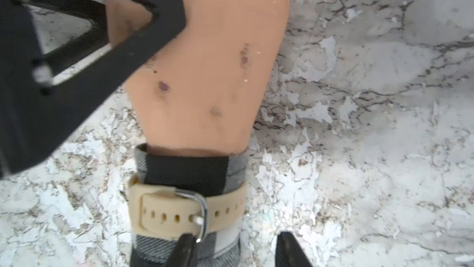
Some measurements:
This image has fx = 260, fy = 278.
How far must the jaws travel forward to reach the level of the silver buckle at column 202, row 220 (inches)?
0.6
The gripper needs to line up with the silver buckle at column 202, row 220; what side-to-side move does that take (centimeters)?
left by 1.2
